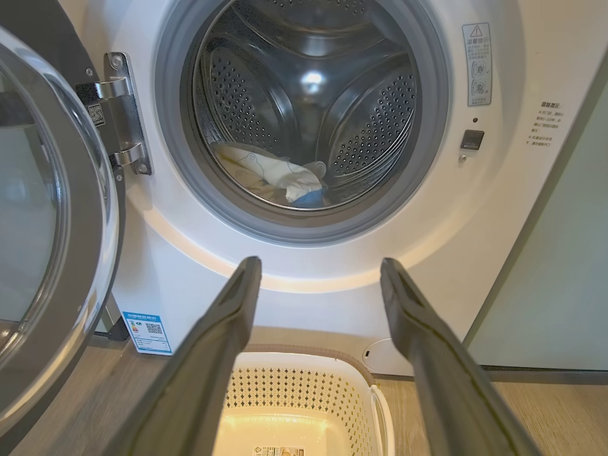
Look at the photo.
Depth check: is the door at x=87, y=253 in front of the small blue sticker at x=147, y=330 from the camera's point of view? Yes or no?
yes

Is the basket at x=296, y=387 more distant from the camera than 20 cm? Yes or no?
yes

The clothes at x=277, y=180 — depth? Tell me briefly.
Maybe 57.7 cm.

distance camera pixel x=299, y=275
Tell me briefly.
Somewhere near 48.3 cm.

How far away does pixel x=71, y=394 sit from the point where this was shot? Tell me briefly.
60.0 cm from the camera.

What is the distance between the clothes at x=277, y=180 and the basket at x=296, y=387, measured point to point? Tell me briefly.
About 35.9 cm.

